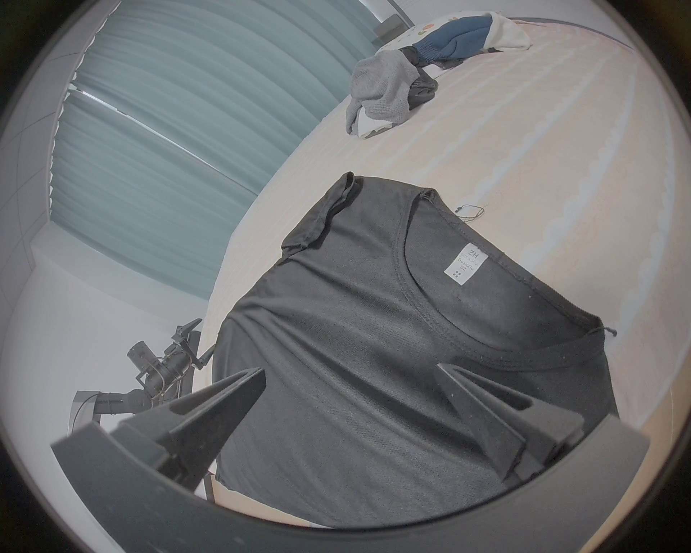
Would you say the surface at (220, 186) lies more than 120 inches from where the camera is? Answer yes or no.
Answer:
No.
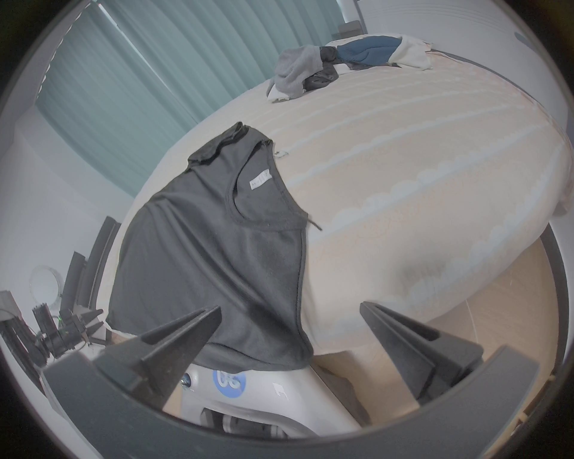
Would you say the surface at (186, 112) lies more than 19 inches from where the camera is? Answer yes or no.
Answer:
Yes.
